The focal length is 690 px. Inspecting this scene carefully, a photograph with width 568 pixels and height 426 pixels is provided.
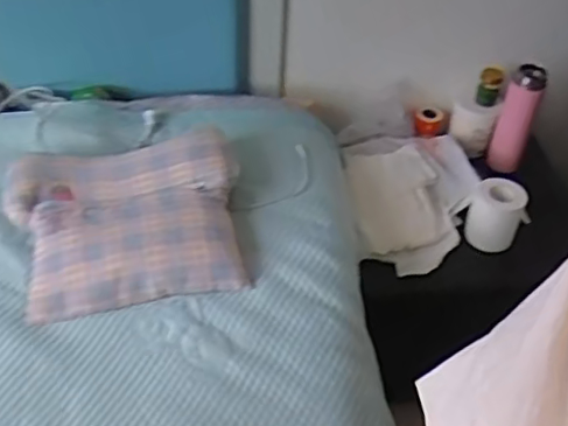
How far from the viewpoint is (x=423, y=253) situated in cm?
119.5

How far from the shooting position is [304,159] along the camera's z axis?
45.48 inches

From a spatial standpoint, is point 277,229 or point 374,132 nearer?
point 277,229

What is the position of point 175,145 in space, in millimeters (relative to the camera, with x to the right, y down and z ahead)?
(-166, -104, 1052)

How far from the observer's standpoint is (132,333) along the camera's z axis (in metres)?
0.911

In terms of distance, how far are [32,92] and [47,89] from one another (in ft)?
0.086

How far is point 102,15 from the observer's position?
3.630ft

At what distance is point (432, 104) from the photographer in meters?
1.389

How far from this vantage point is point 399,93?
1346 mm

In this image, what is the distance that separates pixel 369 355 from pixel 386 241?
0.334 meters

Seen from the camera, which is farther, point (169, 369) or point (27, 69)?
point (27, 69)

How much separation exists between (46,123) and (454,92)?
78.7cm

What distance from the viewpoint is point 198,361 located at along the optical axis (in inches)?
34.82

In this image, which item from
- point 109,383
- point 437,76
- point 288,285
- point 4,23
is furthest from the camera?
point 437,76

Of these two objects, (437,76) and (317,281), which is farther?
(437,76)

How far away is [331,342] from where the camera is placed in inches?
35.55

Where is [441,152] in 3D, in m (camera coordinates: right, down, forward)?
(0.301, -0.116, 1.330)

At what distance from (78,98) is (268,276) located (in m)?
0.482

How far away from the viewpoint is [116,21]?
1133mm

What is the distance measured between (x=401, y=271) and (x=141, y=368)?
494 mm

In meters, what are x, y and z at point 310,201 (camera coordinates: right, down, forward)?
(0.042, -0.018, 1.081)

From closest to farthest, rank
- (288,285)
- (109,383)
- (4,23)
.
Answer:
(109,383)
(288,285)
(4,23)

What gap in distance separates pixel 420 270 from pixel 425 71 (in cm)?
41.2
